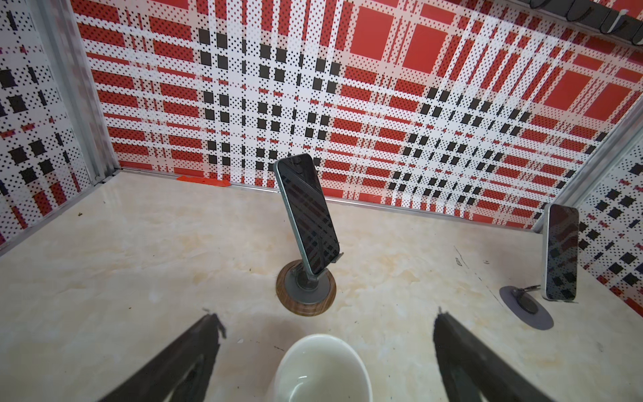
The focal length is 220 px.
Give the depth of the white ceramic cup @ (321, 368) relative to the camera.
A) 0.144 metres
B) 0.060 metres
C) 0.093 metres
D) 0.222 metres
D) 0.222 metres
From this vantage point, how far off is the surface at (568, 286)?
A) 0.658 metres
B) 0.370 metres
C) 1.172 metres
B) 0.370 metres
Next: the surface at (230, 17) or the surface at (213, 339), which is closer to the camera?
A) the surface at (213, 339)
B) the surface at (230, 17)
A) the surface at (213, 339)
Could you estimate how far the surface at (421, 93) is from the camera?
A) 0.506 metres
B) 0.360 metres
A) 0.506 metres
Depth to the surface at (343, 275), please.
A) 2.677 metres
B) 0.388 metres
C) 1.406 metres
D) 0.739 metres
B) 0.388 metres
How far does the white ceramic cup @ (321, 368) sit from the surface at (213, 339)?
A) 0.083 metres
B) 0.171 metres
B) 0.171 metres
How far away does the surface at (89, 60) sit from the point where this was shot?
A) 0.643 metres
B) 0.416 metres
B) 0.416 metres
